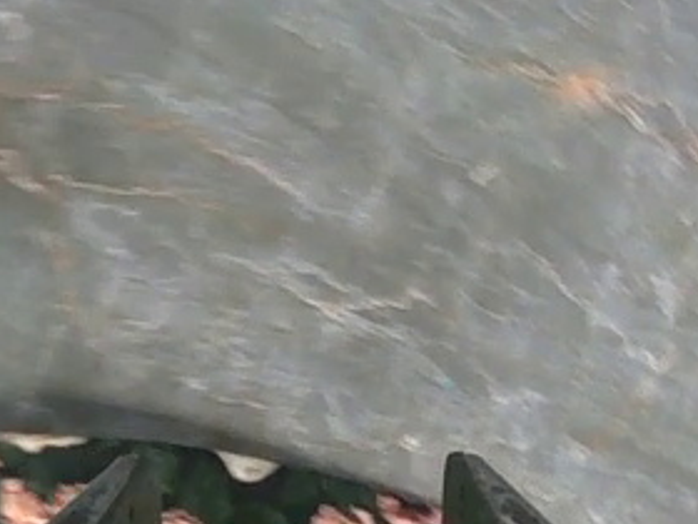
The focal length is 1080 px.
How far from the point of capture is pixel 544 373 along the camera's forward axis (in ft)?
0.978

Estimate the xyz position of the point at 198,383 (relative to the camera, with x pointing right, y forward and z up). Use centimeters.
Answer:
(-3.6, 25.2, -2.9)

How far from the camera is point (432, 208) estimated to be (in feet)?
0.904

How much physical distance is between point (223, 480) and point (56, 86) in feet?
0.320

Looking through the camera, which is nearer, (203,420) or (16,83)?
(16,83)

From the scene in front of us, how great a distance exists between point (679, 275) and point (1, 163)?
19.3 centimetres

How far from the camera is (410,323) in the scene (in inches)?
10.89

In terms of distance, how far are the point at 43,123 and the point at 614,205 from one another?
0.156 m

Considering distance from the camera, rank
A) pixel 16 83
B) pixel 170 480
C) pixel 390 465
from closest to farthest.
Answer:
pixel 16 83 → pixel 170 480 → pixel 390 465

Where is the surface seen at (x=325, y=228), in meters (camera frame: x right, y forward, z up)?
(-0.006, 0.263, 0.008)

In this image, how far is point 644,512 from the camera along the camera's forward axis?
0.321 meters

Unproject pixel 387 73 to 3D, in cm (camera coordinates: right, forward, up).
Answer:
(0.9, 26.5, 4.5)

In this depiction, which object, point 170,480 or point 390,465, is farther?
point 390,465

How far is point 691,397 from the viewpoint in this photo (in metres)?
0.324

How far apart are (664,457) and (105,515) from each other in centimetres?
24.5

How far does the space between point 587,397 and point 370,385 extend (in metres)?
0.070

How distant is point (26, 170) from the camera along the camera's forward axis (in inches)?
9.03

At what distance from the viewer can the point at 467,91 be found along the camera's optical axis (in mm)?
276

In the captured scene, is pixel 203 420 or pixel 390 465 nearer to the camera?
pixel 203 420

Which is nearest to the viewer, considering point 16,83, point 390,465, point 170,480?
point 16,83

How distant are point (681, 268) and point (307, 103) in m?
0.128

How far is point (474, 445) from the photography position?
0.952 ft

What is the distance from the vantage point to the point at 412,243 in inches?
10.80
